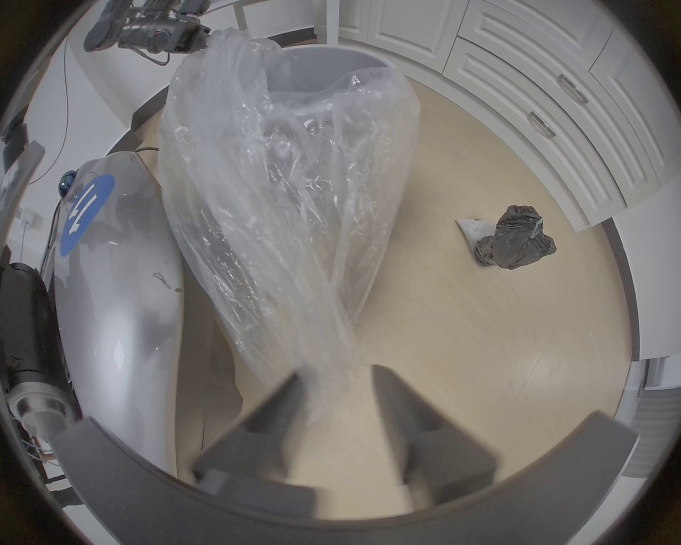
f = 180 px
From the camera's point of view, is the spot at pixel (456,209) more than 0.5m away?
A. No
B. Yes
A.

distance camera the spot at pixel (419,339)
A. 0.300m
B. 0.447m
A.

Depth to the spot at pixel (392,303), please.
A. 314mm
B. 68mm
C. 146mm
A.

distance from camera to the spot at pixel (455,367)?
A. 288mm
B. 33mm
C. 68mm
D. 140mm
A.

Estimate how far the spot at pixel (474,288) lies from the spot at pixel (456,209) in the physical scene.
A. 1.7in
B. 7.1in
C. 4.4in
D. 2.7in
B.

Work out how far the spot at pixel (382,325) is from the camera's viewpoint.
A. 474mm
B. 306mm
B.

